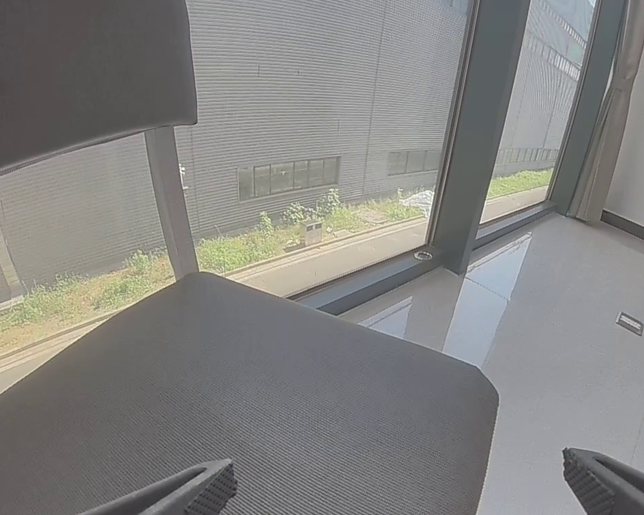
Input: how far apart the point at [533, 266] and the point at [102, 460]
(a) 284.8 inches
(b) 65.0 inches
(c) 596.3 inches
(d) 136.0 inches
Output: b
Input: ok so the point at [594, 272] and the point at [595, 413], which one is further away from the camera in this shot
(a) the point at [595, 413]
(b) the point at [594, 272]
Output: b
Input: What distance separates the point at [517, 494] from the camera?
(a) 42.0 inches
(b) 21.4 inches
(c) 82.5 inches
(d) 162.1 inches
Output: b
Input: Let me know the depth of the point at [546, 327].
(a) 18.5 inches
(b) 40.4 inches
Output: b
